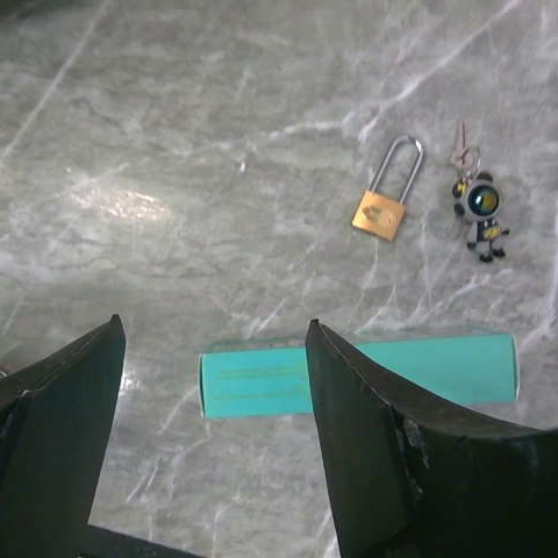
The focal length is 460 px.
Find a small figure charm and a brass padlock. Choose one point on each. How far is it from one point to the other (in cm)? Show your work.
Small figure charm: at (478, 197), depth ≈ 29.5 cm
Brass padlock: at (379, 214), depth ≈ 31.0 cm
Gap in the image plane ≈ 6.1 cm
Depth gap = 31.0 - 29.5 = 1.5 cm
Distance = √(gap in the image plane² + depth gap²) = √(6.1² + 1.5²) = 6.3 cm
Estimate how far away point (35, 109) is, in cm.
34.3
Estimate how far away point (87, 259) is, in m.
0.337
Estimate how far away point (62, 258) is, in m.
0.339
